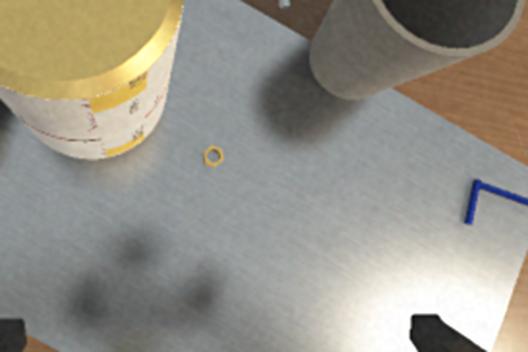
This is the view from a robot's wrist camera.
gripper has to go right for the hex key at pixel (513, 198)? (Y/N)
Y
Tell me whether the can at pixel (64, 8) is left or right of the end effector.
Left
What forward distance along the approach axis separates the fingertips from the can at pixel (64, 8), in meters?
0.053 m
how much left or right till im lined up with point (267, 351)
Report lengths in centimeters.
2.7 cm right
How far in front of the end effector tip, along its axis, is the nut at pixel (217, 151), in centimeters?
15.0 cm
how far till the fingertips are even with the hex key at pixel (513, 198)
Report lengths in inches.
6.4 in
